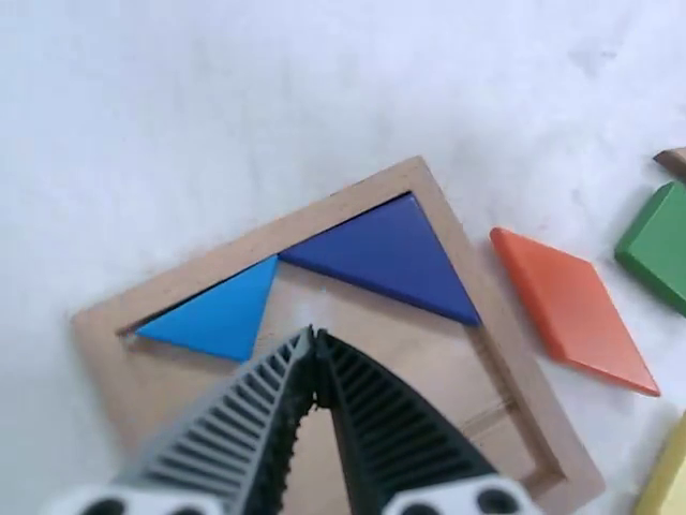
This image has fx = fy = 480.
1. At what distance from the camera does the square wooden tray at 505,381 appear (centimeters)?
15.0 cm
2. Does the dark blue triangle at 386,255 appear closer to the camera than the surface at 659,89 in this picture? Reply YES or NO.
YES
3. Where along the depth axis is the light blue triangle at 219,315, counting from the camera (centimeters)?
14.1 cm
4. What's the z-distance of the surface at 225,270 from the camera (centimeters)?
14.5 cm
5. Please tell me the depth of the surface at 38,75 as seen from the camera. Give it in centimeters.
16.0 cm
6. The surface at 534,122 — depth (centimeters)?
17.2 cm
